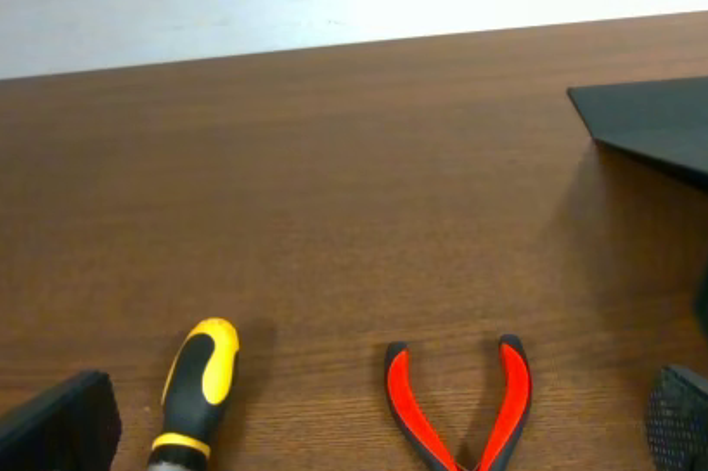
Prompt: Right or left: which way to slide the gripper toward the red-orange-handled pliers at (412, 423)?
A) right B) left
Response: A

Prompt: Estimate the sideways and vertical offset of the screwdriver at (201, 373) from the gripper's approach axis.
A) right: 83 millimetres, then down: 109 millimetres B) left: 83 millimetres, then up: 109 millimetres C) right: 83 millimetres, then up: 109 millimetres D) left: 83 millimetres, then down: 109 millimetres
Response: D

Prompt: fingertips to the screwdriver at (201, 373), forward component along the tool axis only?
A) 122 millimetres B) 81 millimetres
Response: A

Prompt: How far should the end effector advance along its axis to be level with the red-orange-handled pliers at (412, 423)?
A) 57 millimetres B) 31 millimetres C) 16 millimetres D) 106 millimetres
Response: D

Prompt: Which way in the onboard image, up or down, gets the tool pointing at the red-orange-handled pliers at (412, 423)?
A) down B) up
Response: A

